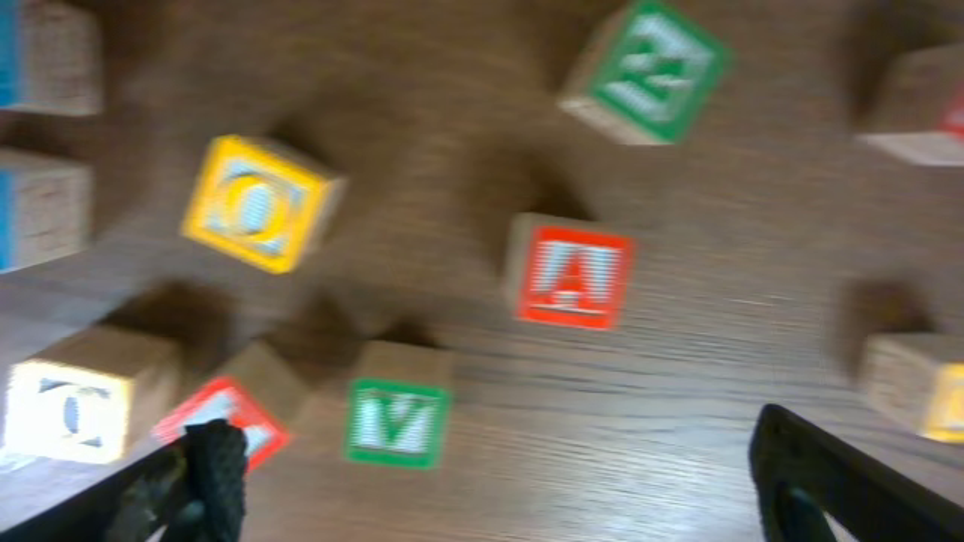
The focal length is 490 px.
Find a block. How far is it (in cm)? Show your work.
Location: (92, 392)
Edge pixels: (84, 460), (103, 325)
Size in the image = sqrt((103 - 84)^2 + (460 - 325)^2) = 136 px
Actual size ≈ 4.4 cm
Depth = focal length * actual size / size in the image = 490 * 4.4 / 136 = 15.9 cm
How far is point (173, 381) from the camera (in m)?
0.177
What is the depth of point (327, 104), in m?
0.160
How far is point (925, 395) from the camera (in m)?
0.175
